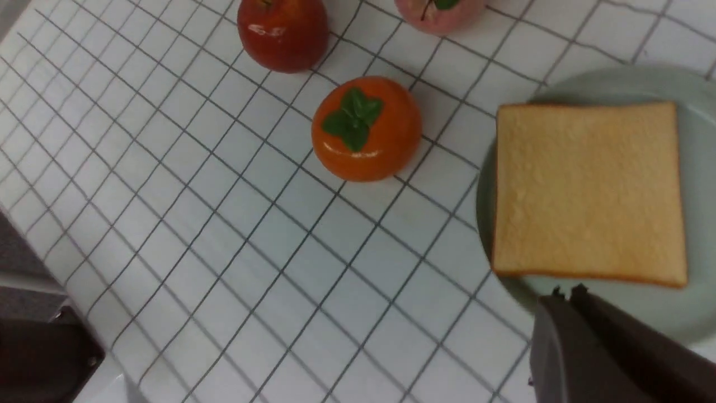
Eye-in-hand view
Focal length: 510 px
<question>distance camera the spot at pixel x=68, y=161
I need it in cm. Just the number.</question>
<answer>59.6</answer>
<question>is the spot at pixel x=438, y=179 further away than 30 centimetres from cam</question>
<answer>Yes</answer>
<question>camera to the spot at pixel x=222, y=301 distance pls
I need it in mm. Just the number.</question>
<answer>456</answer>
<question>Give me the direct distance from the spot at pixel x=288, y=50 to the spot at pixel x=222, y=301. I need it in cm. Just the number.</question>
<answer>23.1</answer>
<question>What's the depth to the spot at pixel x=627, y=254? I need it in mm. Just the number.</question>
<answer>306</answer>
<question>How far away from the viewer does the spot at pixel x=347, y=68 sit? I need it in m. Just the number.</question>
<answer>0.479</answer>
